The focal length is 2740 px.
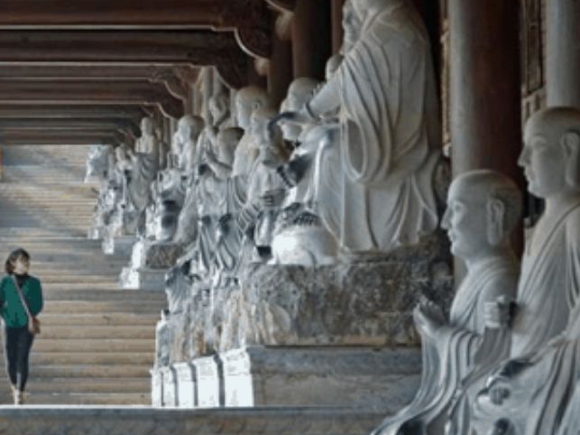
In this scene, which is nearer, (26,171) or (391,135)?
(391,135)

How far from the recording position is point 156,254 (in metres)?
29.4

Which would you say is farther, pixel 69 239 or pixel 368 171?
pixel 69 239

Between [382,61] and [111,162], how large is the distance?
32.8 m

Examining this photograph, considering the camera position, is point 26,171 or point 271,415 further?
point 26,171

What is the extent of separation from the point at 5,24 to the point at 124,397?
382 centimetres

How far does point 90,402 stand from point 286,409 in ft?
40.4

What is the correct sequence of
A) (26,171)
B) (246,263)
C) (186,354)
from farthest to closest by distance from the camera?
(26,171)
(186,354)
(246,263)

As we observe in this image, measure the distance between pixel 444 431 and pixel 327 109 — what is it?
522 centimetres

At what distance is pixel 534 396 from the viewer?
769 centimetres

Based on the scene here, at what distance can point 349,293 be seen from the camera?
1360cm

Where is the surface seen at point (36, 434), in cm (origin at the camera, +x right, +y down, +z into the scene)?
(-113, 96, 1218)

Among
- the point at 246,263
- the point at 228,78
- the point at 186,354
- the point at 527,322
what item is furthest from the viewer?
the point at 228,78

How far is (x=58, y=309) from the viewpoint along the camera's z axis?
27366 millimetres

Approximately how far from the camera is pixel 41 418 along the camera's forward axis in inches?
481

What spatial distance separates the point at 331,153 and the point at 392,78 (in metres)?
0.50

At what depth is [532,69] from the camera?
17584 millimetres

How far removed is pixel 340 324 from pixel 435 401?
14.5 ft

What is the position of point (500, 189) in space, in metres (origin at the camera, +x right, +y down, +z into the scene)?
(0.72, -0.09, 9.37)

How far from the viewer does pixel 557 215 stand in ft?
28.3

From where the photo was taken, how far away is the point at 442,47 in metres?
19.6

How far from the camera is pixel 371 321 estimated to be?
44.4 feet

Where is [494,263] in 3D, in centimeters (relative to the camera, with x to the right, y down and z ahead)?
(70, 16, 934)
